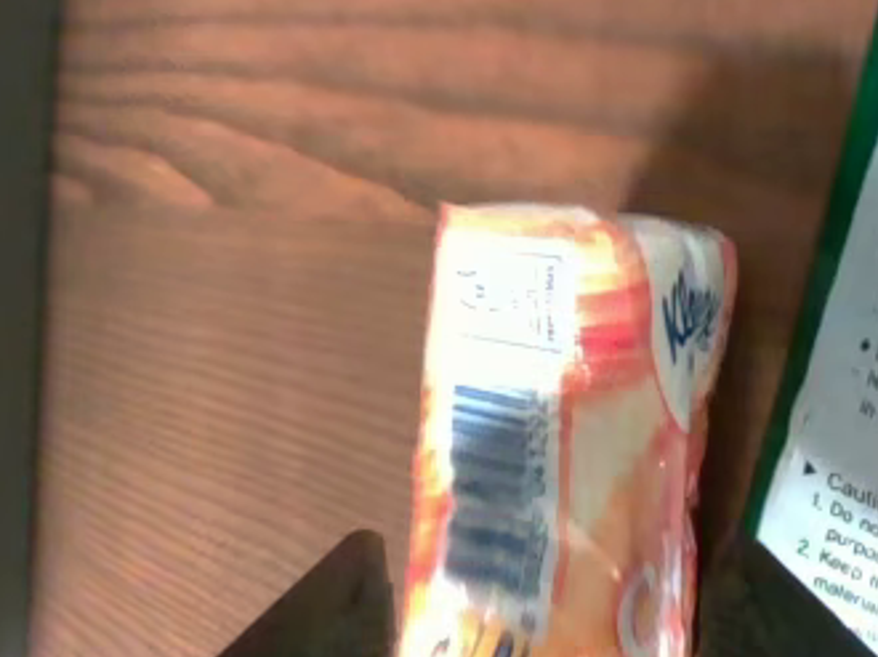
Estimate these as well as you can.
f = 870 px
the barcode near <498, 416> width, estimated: 1 centimetre
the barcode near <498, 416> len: 2 centimetres
